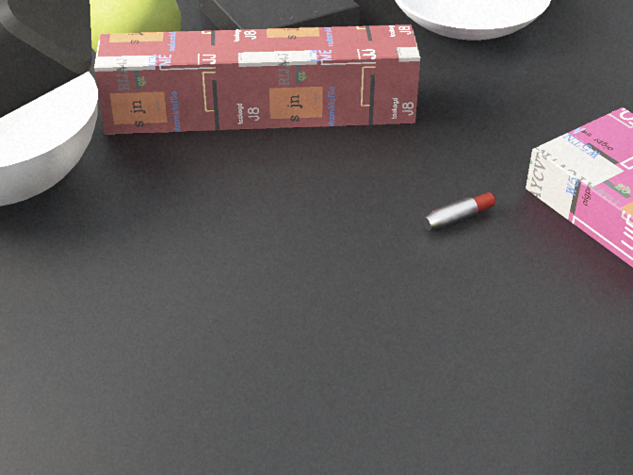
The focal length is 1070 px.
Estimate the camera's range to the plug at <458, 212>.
Close to 0.575 meters.
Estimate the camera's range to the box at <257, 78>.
Close to 0.625 meters.
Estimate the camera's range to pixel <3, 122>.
Close to 0.636 meters.
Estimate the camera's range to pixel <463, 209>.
Close to 0.576 meters.
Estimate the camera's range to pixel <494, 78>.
Close to 0.693 meters.
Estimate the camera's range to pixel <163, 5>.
Close to 0.668 meters.
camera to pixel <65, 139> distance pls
Estimated at 0.557 meters.
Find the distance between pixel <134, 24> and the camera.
I'd estimate 0.659 meters.
